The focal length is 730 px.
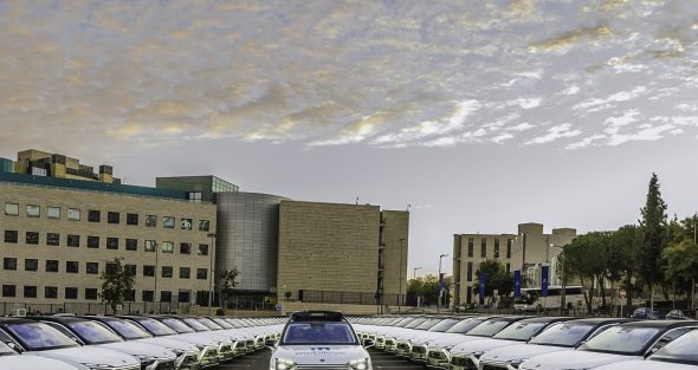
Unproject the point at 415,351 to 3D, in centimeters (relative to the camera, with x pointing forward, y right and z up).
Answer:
(2221, 203, -508)

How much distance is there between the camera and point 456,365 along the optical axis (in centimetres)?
1737

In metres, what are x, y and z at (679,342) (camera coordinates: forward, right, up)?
(10.32, 4.66, -2.22)

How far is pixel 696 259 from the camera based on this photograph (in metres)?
49.7

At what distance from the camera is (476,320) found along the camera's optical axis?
68.7 ft

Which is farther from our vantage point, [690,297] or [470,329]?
[690,297]

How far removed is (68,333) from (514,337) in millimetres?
9733

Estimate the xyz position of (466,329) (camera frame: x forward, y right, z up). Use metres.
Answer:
(20.55, 3.31, -4.07)

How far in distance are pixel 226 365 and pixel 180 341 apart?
16.9 feet

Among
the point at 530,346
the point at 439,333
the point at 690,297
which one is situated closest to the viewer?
the point at 530,346

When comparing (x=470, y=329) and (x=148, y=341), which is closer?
(x=148, y=341)

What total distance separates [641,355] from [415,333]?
12.2 metres

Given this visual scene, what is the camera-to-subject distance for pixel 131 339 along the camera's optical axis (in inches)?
654

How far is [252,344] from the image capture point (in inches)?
1078

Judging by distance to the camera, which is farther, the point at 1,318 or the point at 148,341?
the point at 148,341

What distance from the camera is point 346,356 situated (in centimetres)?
1322

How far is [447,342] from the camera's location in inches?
756

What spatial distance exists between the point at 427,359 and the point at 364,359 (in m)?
7.49

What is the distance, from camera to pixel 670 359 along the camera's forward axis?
9878 mm

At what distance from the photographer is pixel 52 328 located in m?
14.0

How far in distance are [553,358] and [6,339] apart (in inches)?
362

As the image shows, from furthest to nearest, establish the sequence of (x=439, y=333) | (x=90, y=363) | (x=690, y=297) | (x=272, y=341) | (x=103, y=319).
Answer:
1. (x=690, y=297)
2. (x=272, y=341)
3. (x=439, y=333)
4. (x=103, y=319)
5. (x=90, y=363)

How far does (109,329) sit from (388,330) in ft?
46.1
